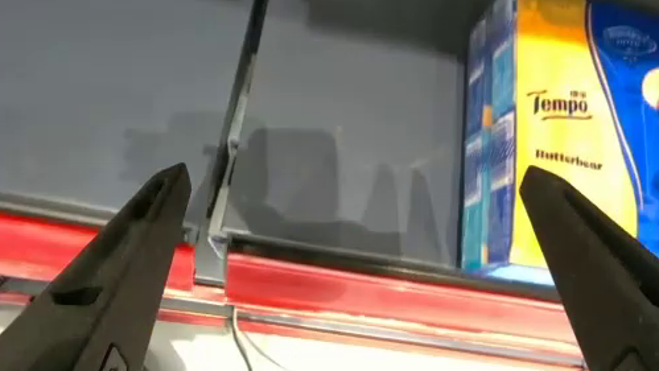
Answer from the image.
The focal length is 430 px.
How far is the tissue box @ column 593, row 128 from me, looking through this camera? Answer in centimeters.
About 20 centimetres.
What's the range from the camera to pixel column 201, row 9? Answer in centimeters.
About 24 centimetres.
Could you figure out which of pixel column 642, row 31 and pixel column 136, row 217 is farther away?
I'd go with pixel column 642, row 31.
Which of these is closer to the viewer: pixel column 587, row 251 or pixel column 550, row 339?
Pixel column 587, row 251.
is pixel column 130, row 151 closer than 40 centimetres to the camera
yes
Give me the depth of pixel column 42, row 189. Answer in centimeters.
Approximately 20 centimetres.
How far is pixel column 42, row 189 from the tissue box @ column 593, row 128? Answer in centimeters.
Close to 26 centimetres.
